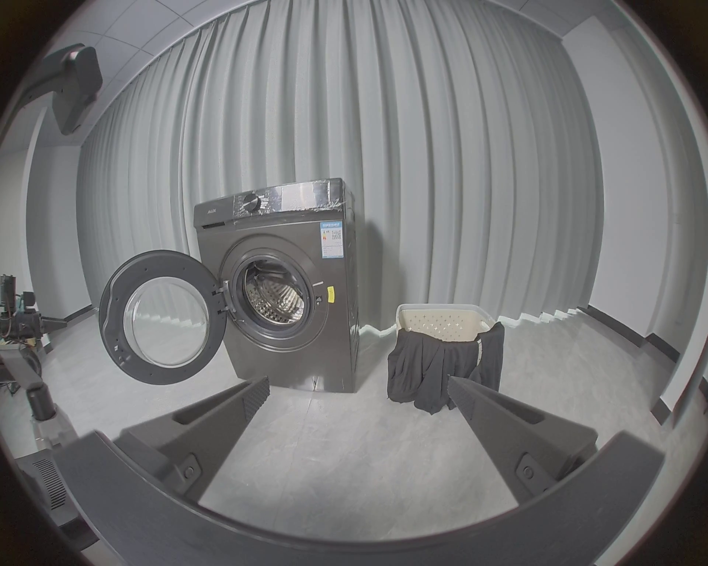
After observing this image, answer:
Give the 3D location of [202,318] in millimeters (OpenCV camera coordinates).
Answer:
(-541, 128, 571)

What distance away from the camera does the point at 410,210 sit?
41.79 inches

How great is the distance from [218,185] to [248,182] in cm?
28.7

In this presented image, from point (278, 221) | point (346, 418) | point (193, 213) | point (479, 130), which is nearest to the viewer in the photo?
point (278, 221)

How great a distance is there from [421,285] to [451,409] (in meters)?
0.70

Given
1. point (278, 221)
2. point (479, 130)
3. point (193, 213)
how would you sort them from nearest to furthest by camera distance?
point (278, 221) < point (479, 130) < point (193, 213)

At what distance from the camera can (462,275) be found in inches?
45.39

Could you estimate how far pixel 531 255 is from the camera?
1.03 m

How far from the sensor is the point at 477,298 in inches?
45.58

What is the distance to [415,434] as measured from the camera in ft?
1.85

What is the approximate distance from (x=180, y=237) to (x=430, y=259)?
180.2 centimetres

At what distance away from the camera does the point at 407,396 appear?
0.60 metres

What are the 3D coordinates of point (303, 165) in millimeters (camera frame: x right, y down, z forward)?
(-292, -684, 991)

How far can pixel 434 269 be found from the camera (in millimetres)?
1161

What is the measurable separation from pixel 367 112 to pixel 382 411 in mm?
1528

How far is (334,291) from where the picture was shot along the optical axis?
62.3 cm

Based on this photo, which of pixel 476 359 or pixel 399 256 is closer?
pixel 476 359

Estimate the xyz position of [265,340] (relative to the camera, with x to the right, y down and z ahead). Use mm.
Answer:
(-356, 232, 715)

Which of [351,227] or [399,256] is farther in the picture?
[399,256]

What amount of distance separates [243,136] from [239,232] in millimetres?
902

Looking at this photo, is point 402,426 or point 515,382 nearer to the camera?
point 402,426

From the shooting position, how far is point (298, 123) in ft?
3.03

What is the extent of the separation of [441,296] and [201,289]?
1.25 meters
